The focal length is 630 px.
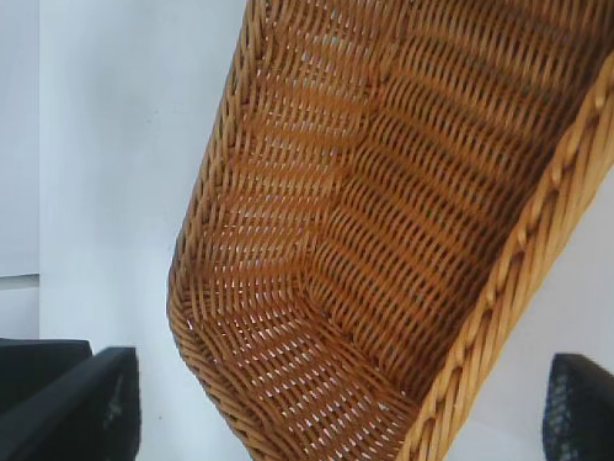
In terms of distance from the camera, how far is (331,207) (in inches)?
14.22

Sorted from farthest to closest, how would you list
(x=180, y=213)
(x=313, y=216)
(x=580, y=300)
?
(x=180, y=213), (x=313, y=216), (x=580, y=300)

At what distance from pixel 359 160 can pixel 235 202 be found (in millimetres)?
72

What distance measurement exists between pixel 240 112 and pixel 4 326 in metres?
0.596

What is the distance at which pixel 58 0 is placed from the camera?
65.6cm

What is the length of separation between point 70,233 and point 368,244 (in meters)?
0.402

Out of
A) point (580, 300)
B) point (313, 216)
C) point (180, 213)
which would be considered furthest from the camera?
point (180, 213)

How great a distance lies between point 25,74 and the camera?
2.359 feet

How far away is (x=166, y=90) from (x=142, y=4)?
0.083 meters

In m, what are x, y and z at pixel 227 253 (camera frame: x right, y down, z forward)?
(-0.043, 0.012, 0.343)

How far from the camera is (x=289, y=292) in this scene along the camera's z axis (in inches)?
14.66

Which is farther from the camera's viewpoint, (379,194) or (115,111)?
(115,111)

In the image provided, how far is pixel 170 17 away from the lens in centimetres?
50.0

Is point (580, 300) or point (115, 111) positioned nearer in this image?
point (580, 300)

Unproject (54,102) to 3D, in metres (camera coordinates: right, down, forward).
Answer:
(-0.256, -0.130, 0.665)

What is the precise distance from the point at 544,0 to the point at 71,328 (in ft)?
1.765

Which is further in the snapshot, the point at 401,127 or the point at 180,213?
the point at 180,213

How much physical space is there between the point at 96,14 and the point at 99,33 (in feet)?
0.064

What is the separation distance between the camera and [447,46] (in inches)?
12.12

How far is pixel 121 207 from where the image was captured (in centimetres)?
56.7

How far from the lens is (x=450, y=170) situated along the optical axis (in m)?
0.304

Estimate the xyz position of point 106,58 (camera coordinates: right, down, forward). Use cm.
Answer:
(-17.9, -15.4, 57.9)

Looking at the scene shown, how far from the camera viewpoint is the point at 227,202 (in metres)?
0.331
